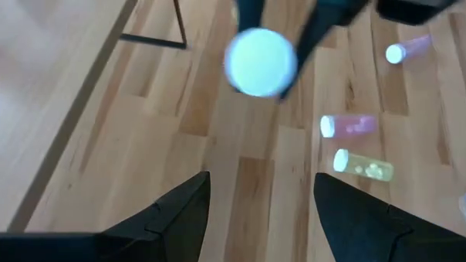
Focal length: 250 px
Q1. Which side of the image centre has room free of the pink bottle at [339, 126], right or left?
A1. Left.

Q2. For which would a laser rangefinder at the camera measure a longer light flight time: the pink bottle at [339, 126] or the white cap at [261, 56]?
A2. The pink bottle.

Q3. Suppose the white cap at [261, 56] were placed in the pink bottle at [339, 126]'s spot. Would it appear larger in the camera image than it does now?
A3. No.

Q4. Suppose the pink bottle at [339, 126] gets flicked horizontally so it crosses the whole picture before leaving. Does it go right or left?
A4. Left.

